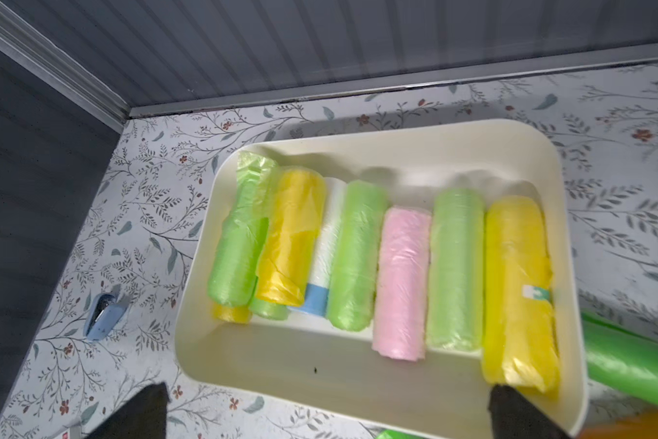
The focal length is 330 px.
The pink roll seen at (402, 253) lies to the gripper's right.
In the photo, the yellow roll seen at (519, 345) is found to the right of the gripper.
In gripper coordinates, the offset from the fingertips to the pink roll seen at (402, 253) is 6.8 cm to the right, 8.5 cm down and 21.0 cm forward.
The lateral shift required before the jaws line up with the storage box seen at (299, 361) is 3.8 cm to the left.
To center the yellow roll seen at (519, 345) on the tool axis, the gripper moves 14.9 cm to the right and 11.5 cm down.
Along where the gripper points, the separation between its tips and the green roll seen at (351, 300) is 18.9 cm.
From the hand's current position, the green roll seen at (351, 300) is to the right.
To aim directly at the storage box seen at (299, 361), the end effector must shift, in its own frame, down.
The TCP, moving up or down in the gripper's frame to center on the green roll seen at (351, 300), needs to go 12.3 cm down.
